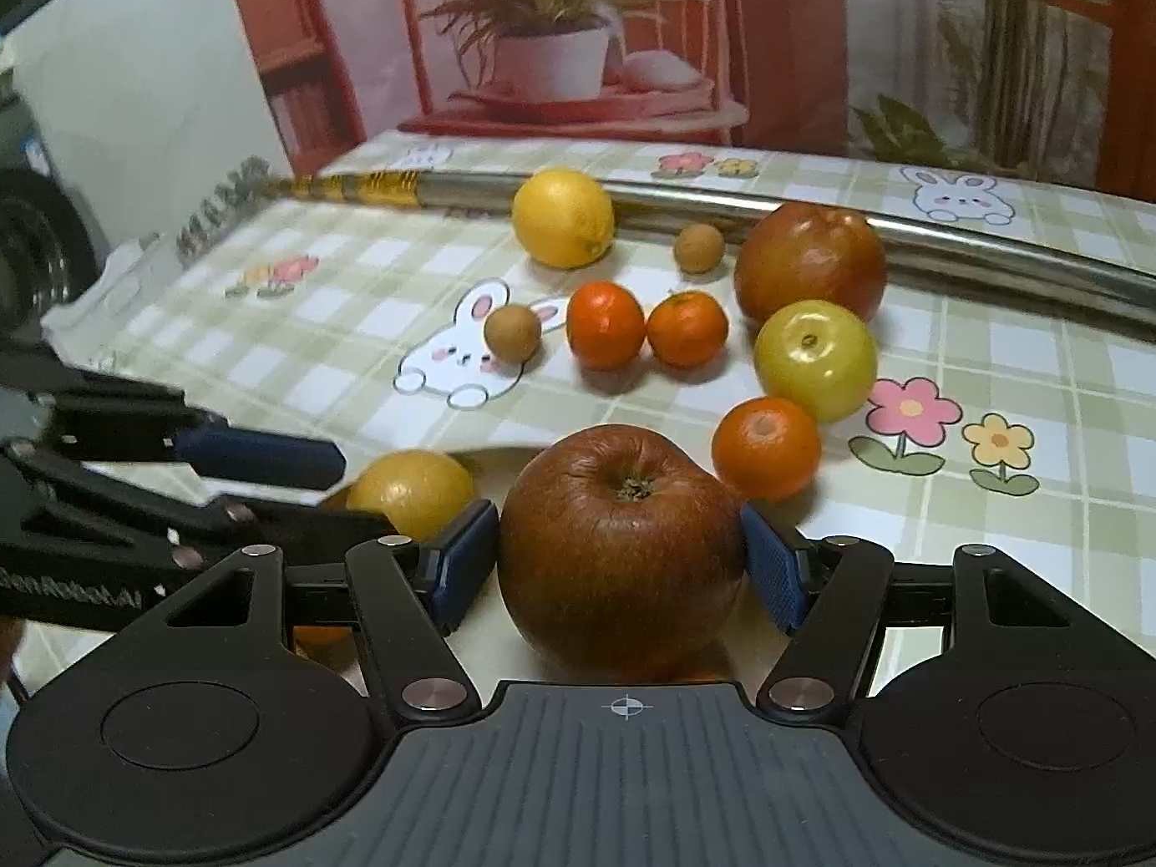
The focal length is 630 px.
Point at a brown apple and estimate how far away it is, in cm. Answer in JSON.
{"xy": [622, 552], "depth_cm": 11.9}
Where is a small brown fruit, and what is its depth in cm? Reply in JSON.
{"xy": [511, 329], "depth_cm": 28.2}
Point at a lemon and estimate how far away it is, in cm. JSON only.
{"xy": [562, 209], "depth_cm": 31.9}
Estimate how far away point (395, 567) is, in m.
0.089
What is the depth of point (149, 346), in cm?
37.0
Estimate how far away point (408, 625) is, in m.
0.071
